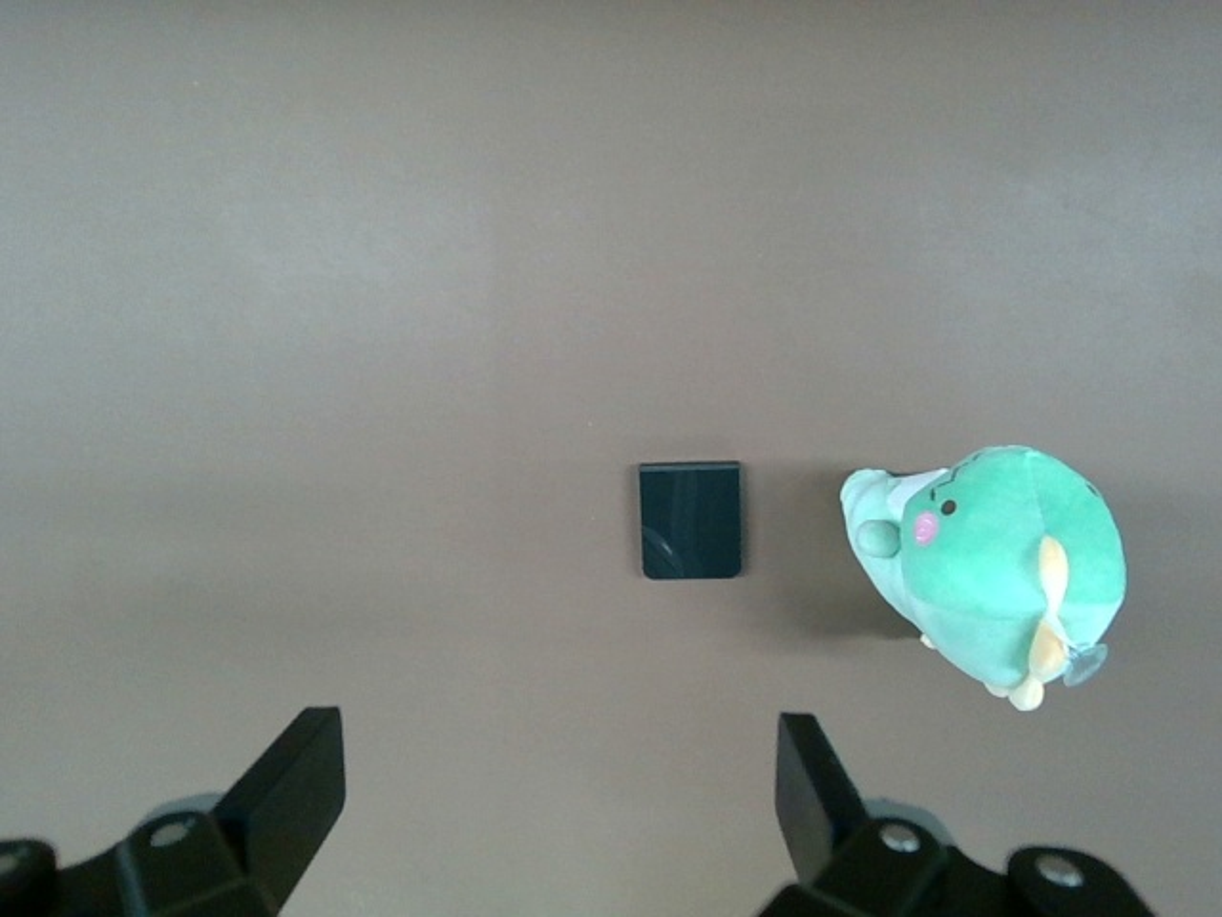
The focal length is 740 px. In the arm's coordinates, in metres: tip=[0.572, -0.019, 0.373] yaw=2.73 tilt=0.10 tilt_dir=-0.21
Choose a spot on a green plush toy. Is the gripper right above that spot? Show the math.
Green plush toy: pixel (995, 549)
Where the gripper would land: (647, 474)
Gap right in the picture ≈ 0.175 m
Gap up in the picture ≈ -0.010 m
Picture right, in the arm's axes = (cos(yaw), sin(yaw)) = (cos(2.73), sin(2.73)) = (-0.916, 0.400)
Picture up, in the arm's axes = (-sin(yaw), cos(yaw)) = (-0.400, -0.916)
Move = gap right × picture right + gap up × picture up = 0.175 × (-0.916, 0.400) + (-0.010) × (-0.400, -0.916) = (-0.156, 0.079) m
Goal = tip + move = (0.572, -0.019) + (-0.156, 0.079) = (0.416, 0.060) m
Distance to move = √((-0.156)² + 0.079²) = 0.175 m
Lined up (within 0.02 m)? 0.175 ≥ 0.02, so no
